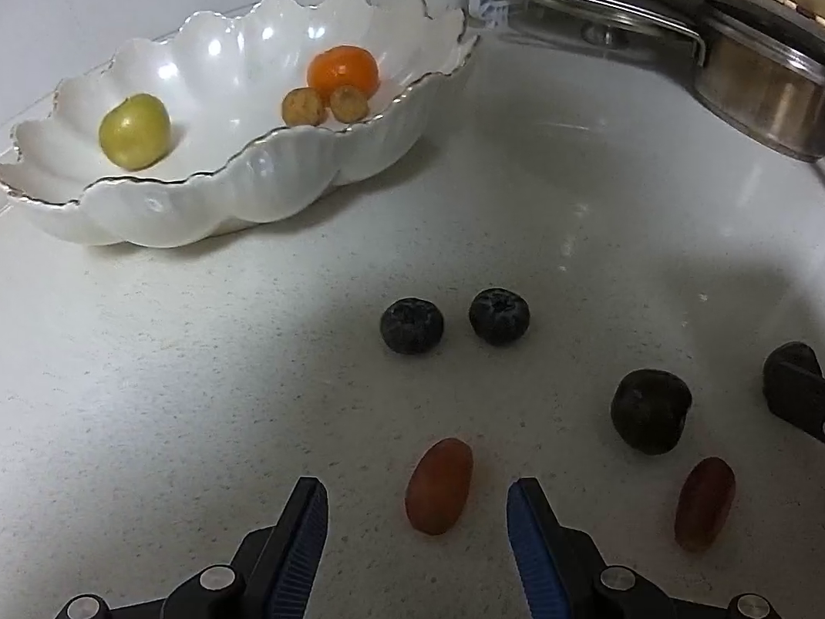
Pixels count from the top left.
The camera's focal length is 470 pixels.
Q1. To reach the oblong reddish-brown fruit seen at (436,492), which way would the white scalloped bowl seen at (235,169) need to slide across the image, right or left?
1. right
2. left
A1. 1.

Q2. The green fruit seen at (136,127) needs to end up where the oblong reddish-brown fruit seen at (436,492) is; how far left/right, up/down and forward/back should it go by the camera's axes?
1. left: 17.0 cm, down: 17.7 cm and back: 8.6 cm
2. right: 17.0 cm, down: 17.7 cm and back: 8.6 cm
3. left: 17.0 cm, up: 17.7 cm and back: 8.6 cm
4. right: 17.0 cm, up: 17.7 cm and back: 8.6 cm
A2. 2.

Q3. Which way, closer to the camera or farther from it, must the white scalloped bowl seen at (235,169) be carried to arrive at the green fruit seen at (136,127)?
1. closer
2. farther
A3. 2.

